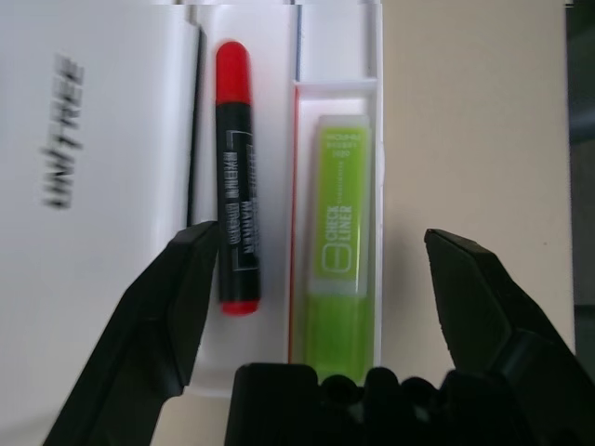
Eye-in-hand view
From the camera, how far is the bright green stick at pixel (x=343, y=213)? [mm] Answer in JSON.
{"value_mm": 153}
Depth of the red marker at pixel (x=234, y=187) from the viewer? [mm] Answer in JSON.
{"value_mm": 157}
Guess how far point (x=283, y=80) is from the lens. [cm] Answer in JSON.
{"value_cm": 17.1}
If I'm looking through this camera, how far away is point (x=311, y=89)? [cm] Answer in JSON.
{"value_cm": 16.7}
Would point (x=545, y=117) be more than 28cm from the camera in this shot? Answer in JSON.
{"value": false}
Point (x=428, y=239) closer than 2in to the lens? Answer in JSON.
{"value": false}
